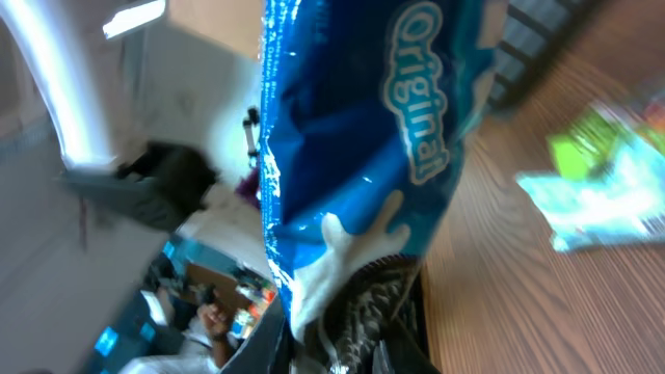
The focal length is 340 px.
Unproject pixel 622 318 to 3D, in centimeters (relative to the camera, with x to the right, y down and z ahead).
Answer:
(22.7, 10.3, 25.9)

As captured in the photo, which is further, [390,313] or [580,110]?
[580,110]

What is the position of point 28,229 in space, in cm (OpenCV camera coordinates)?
(-310.0, 45.0, 343.8)

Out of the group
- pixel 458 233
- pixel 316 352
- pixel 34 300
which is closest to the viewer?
pixel 316 352

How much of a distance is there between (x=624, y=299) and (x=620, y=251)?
41 mm

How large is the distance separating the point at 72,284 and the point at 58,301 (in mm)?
206

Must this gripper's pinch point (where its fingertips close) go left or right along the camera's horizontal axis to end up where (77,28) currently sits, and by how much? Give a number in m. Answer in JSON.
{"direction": "left", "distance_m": 0.201}

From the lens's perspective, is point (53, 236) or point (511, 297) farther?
point (53, 236)

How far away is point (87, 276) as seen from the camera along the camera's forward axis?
12.450ft

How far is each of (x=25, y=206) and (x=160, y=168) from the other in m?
4.248

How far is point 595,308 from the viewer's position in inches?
11.01

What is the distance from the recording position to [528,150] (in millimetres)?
442

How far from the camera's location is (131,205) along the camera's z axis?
13.77 inches

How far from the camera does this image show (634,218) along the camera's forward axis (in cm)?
24.4

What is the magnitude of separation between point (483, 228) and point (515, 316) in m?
0.133

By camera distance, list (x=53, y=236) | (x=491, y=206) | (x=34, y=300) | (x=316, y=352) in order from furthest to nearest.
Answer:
(x=53, y=236), (x=34, y=300), (x=491, y=206), (x=316, y=352)

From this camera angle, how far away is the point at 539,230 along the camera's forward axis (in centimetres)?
36.8

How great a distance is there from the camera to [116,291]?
156.68 inches

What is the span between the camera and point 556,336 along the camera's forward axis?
11.81 inches

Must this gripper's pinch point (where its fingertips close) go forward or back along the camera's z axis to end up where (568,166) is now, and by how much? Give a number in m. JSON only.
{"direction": "forward", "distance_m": 0.194}

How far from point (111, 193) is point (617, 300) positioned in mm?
467

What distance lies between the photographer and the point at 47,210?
11.879ft

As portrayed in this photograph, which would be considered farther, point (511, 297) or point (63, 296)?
point (63, 296)

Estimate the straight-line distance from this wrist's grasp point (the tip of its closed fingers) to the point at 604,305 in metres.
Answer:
0.296

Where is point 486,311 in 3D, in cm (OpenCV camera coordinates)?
(18.1, 14.5, 38.6)

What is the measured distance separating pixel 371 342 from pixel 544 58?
1.699 ft

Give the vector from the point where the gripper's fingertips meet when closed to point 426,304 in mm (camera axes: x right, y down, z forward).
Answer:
(143, 142, 402)
